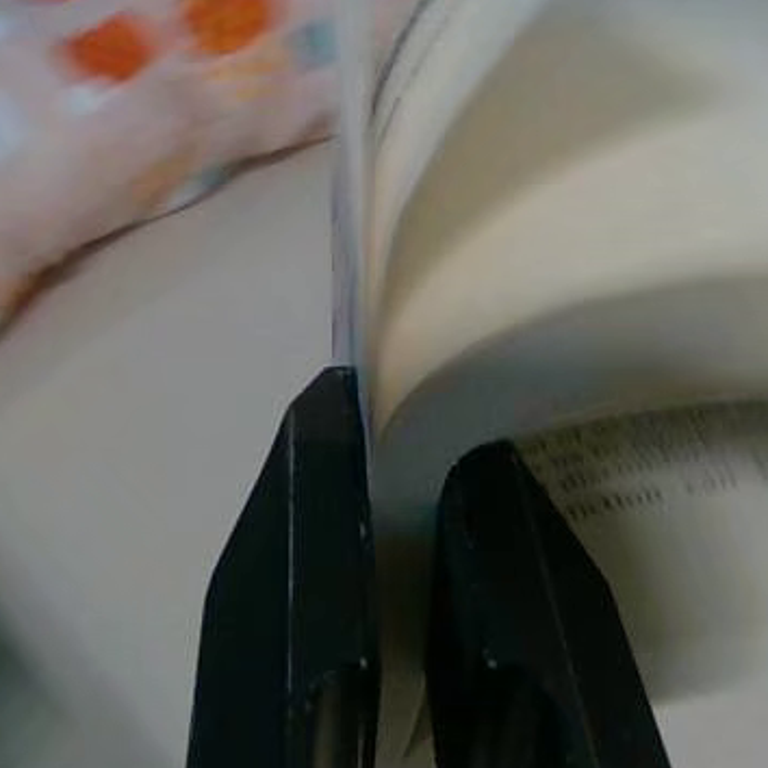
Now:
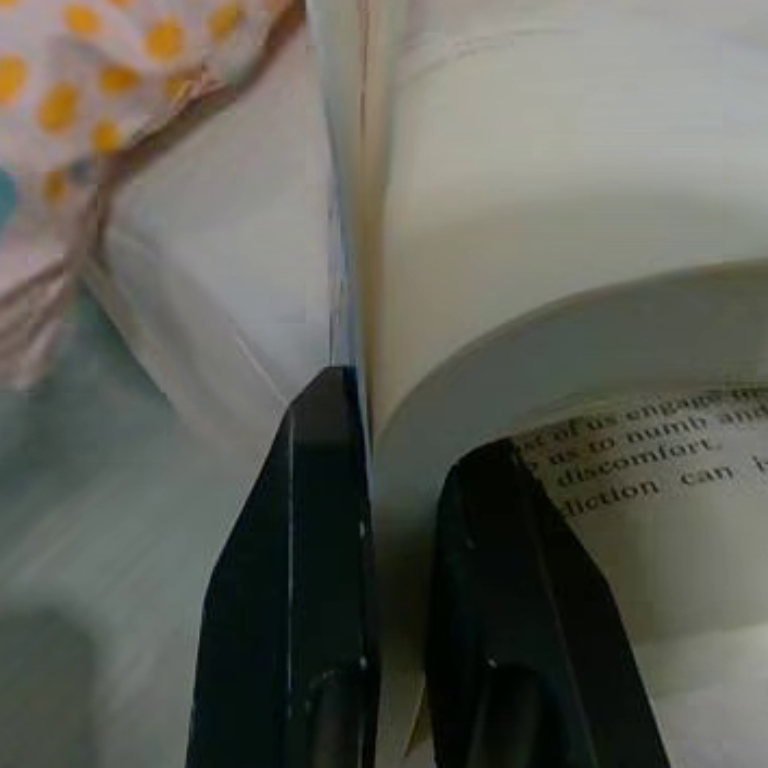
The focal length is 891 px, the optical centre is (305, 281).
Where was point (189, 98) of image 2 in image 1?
out of view
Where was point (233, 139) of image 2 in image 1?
out of view
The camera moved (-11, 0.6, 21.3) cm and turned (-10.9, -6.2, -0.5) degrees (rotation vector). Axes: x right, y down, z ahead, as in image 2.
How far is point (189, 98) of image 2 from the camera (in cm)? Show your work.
In image 1: out of view, so can't triangulate
Depth ≈ 33.4 cm
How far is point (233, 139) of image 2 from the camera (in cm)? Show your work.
In image 1: out of view, so can't triangulate
Depth ≈ 33.1 cm
